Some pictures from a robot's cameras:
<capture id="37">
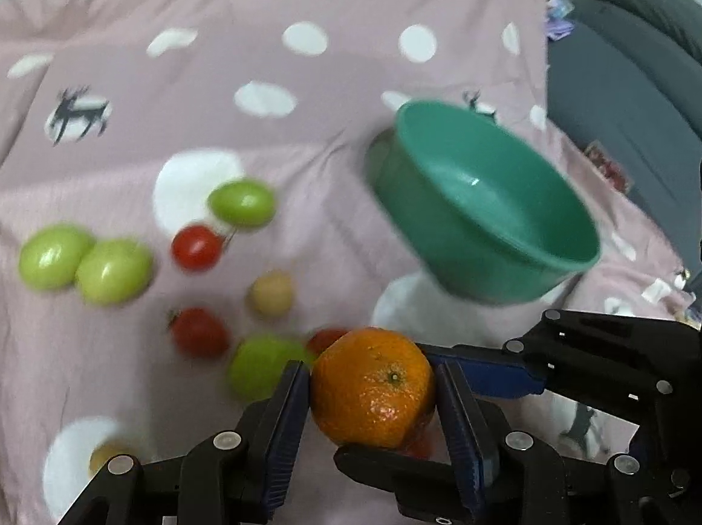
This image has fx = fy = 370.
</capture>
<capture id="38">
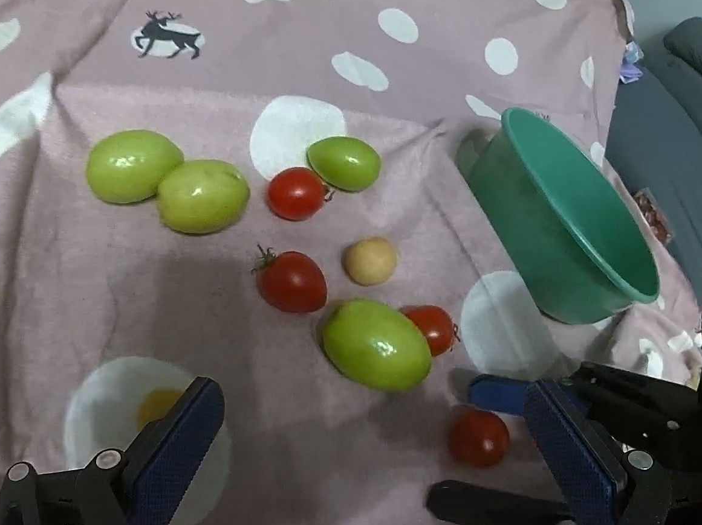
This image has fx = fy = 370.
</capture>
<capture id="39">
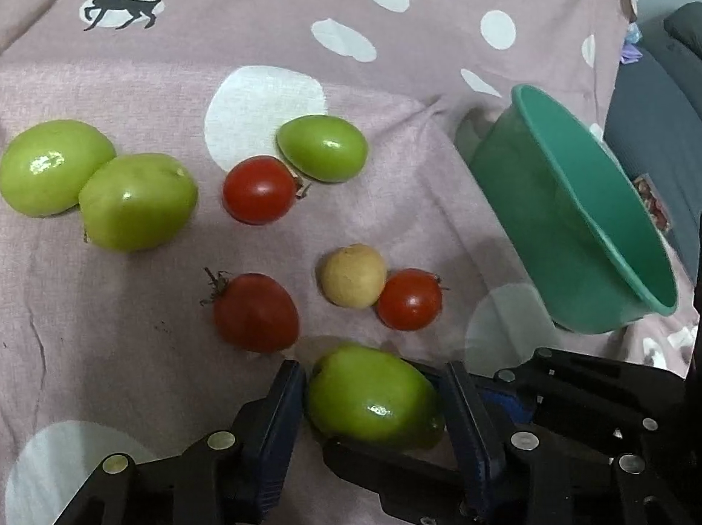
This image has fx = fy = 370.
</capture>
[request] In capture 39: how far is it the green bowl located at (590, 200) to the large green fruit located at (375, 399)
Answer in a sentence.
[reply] The actual distance between the green bowl located at (590, 200) and the large green fruit located at (375, 399) is close to 32.5 cm.
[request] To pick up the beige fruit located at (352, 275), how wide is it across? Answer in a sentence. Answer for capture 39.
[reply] The beige fruit located at (352, 275) measures 2.9 cm across.
